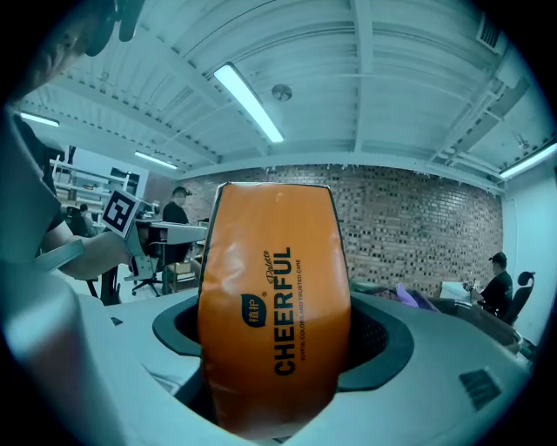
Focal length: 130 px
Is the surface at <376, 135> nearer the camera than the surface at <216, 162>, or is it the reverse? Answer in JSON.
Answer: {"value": "surface at <376, 135>"}
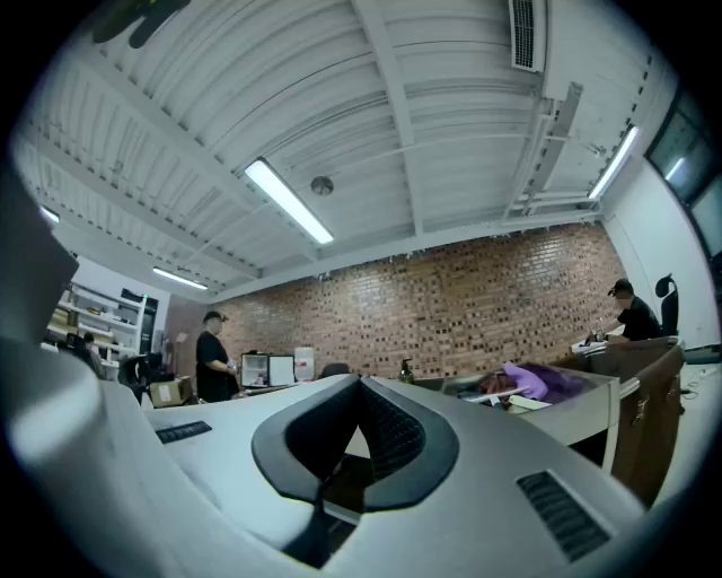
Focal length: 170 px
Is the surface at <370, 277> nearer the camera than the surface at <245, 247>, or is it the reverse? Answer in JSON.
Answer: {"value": "surface at <370, 277>"}
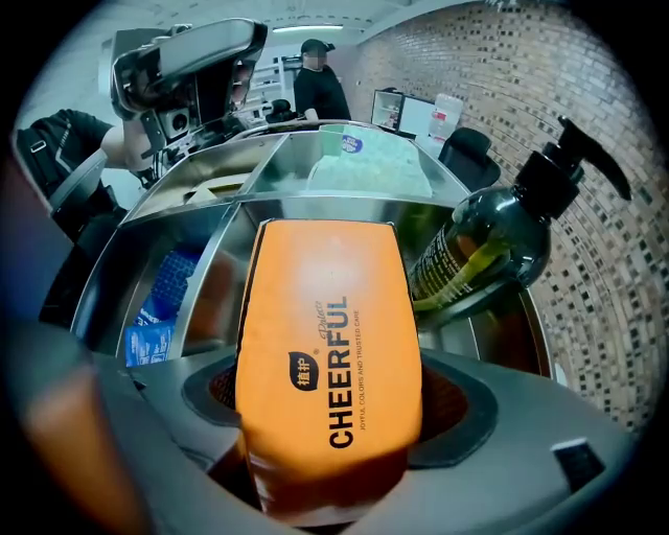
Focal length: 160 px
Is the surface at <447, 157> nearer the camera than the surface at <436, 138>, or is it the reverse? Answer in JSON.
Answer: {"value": "surface at <447, 157>"}
